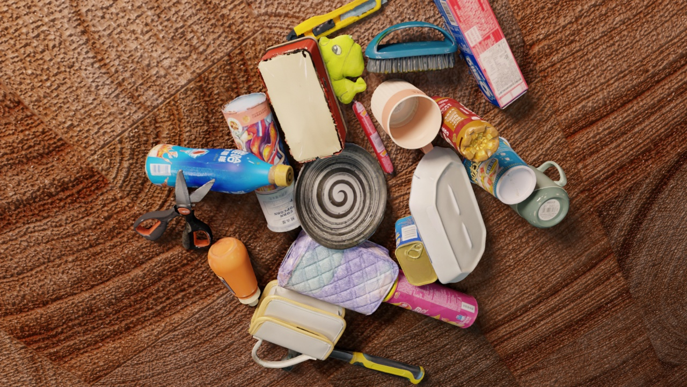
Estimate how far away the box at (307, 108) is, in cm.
72.4
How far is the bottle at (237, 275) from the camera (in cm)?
86.5
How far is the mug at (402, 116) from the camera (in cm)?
76.6
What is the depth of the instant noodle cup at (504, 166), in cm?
84.7
